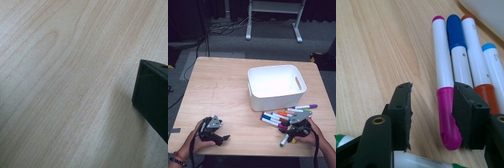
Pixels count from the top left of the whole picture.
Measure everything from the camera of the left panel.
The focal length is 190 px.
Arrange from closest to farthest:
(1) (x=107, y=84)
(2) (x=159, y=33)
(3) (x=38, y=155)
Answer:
(3) (x=38, y=155) < (1) (x=107, y=84) < (2) (x=159, y=33)

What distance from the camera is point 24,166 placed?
0.286 ft

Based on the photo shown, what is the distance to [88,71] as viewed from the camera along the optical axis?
0.112 m

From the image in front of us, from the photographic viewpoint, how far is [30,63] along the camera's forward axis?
10.6cm

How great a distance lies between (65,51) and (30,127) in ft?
0.158

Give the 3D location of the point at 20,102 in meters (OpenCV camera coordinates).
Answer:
(-0.033, 0.010, 0.098)

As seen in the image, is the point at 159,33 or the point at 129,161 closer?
the point at 129,161

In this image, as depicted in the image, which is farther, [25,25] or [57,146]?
[25,25]

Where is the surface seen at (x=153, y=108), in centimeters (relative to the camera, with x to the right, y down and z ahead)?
(2.6, 0.9, 8.2)

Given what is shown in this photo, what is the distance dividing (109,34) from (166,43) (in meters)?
0.035

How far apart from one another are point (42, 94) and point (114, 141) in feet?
0.141

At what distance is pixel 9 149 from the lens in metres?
0.088

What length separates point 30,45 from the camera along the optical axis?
11.1cm

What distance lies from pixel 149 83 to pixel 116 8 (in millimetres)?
70

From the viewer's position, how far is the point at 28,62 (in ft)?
0.350

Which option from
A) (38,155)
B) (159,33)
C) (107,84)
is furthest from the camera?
(159,33)

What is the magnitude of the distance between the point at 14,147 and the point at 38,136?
0.013 m

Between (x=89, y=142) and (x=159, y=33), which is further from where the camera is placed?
(x=159, y=33)

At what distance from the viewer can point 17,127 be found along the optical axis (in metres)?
0.093

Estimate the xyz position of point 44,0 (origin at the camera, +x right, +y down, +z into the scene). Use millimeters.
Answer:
(-26, -56, 125)

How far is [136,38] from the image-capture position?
0.417 feet

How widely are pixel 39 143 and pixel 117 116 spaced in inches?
1.66

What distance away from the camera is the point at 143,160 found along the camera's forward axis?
101 mm
